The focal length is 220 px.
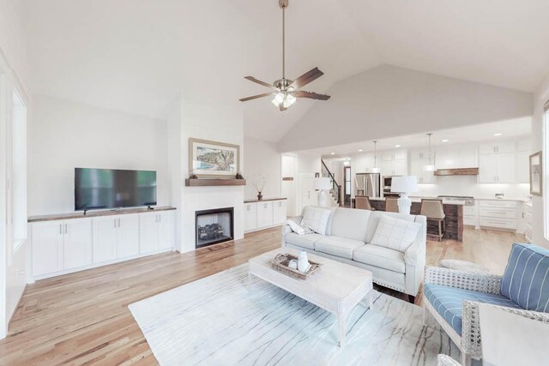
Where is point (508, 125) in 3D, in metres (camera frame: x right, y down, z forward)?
(4.95, -1.22, 4.60)

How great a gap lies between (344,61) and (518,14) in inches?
126

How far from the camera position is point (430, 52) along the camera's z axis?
342 centimetres

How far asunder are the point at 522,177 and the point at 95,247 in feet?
32.1

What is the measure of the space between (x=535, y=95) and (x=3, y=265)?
6892mm

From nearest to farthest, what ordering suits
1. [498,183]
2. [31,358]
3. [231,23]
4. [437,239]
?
[31,358] → [231,23] → [437,239] → [498,183]

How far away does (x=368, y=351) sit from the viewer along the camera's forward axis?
5.84ft

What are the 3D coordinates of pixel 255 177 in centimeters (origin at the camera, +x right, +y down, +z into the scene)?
(-60, -16, 675)

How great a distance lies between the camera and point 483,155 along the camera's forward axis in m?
6.34

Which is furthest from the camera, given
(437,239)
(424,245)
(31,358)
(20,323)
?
(437,239)

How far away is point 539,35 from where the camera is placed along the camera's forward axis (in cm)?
212

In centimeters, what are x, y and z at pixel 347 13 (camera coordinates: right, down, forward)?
(115, -266, 340)

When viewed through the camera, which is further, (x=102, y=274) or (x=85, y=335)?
(x=102, y=274)

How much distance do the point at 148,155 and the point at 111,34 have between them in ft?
7.16

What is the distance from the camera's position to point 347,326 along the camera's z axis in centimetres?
209

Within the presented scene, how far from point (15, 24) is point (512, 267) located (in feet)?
17.6

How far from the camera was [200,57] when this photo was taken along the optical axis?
388 cm

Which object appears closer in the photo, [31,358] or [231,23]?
[31,358]

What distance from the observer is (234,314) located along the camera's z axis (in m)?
2.30

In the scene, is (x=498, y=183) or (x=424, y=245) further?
(x=498, y=183)

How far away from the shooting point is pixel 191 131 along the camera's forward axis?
4.42 m

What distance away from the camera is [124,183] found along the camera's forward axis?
13.0 feet

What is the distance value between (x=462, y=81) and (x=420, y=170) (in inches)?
152
